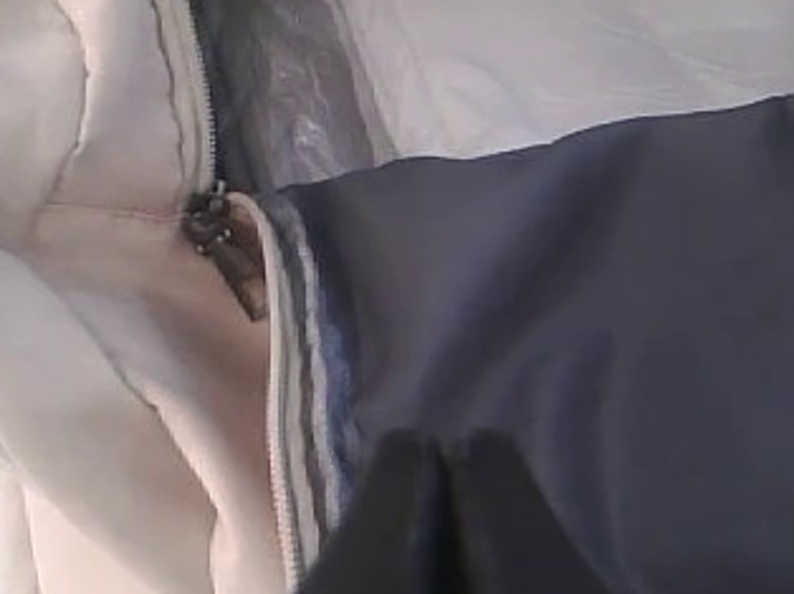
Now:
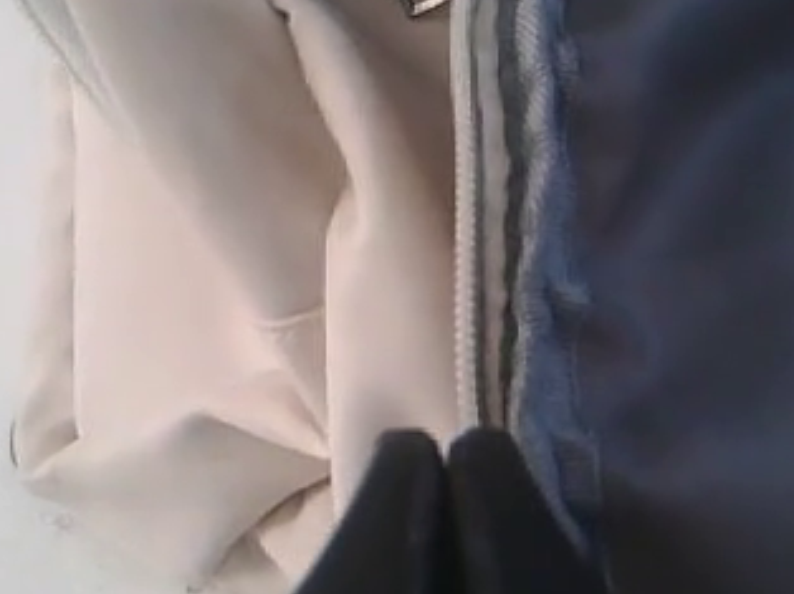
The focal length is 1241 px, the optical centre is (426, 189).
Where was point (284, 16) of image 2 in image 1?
[154, 408]
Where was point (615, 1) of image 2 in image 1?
[388, 349]
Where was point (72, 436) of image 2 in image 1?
out of view
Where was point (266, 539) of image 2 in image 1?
out of view
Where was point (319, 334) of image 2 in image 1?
out of view
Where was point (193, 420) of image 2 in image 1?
out of view
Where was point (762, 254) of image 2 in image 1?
hidden
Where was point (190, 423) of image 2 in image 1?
out of view
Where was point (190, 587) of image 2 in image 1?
out of view
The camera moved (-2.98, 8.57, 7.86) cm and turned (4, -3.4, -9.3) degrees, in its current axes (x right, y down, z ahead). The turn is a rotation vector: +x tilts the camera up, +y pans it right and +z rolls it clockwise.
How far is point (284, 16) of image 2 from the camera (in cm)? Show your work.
Same point in image 1: (154, 408)
Lens distortion: small
With the camera's turn undone = (154, 408) rotated by (-4, 3.4, 9.3) degrees = (188, 454)
Parallax in y = 454 - 16 = 438 px
Pixels from centre = 454 - 189 = 265 px
Depth = (focal length · move down - pixels from centre · move ahead) / parallax = (1241 · 8.57 - 265 · 7.86) / 438 = (10635.37 - 2082.9) / 438 = 8552.47 / 438 = 19.5 cm
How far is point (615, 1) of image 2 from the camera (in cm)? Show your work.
Same point in image 1: (388, 349)
Lens distortion: small
With the camera's turn undone = (388, 349) rotated by (-4, 3.4, 9.3) degrees = (429, 435)
Parallax in y = 435 - 1 = 434 px
Pixels from centre = 435 - 189 = 246 px
Depth = (focal length · move down - pixels from centre · move ahead) / parallax = (1241 · 8.57 - 246 · 7.86) / 434 = (10635.37 - 1933.56) / 434 = 8701.81 / 434 = 20.1 cm
